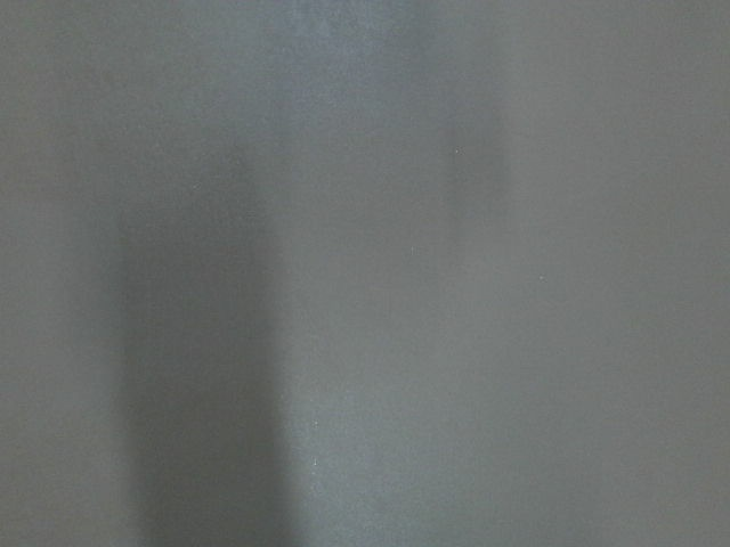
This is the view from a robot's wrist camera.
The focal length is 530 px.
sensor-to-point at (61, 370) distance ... 312 mm.
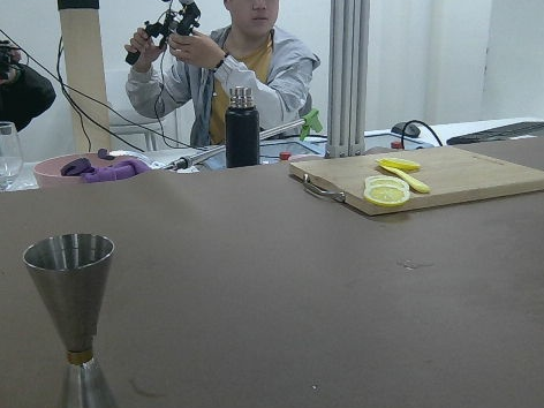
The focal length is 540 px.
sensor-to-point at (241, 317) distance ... 446 mm.
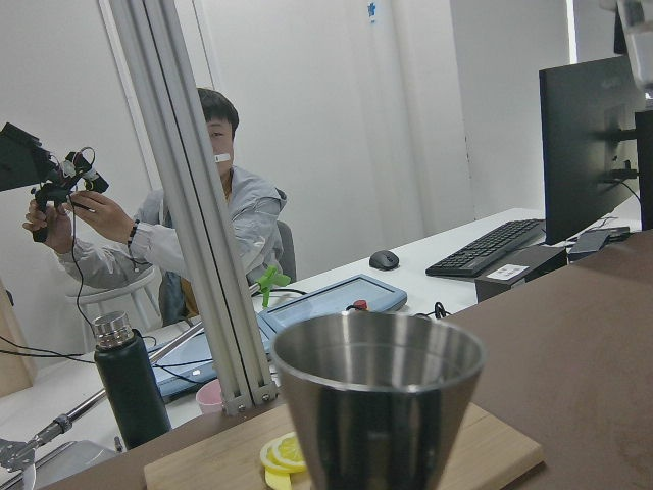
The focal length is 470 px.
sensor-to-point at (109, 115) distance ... 2184 mm.
